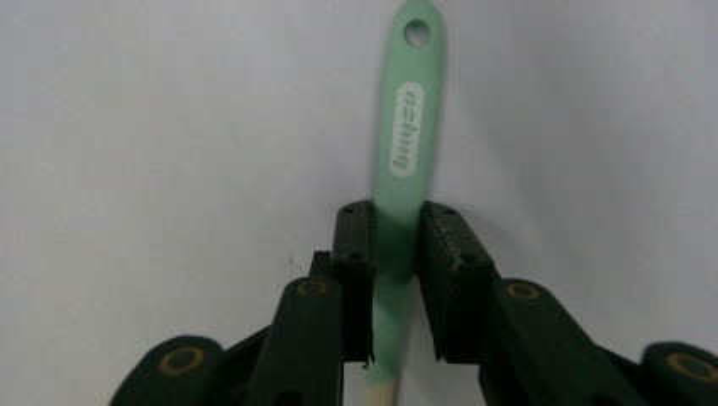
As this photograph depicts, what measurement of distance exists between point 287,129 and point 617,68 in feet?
0.312

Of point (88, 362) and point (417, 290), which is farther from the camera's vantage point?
point (88, 362)

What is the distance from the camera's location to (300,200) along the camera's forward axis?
0.363 feet

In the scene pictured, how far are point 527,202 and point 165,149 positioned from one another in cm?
10.9

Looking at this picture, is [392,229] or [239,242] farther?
[239,242]

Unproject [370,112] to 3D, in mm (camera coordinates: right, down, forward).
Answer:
(3, -26, 106)

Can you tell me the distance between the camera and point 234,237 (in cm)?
11.3

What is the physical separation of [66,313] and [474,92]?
0.146 metres

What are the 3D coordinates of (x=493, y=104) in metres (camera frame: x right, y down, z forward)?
(0.039, -0.028, 0.105)

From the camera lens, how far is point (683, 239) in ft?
0.366

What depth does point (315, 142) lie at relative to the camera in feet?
0.352

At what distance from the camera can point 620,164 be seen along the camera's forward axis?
108 millimetres

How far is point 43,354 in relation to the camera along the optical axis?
0.401 feet

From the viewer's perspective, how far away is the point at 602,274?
4.48 inches

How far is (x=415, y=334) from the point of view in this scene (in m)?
0.104

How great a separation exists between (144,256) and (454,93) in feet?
0.348
